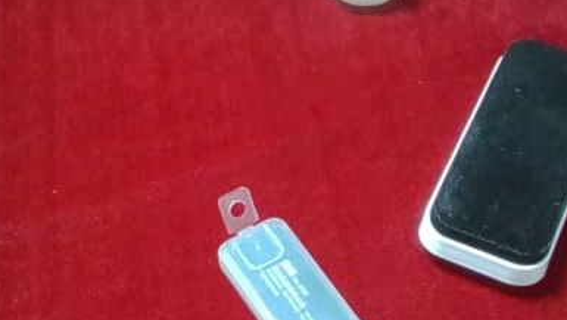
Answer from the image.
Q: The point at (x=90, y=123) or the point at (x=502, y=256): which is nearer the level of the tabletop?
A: The point at (x=90, y=123).
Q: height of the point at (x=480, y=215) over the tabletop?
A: 32 mm.
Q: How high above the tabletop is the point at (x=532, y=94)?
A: 31 mm.
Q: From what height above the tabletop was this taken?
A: 367 mm.
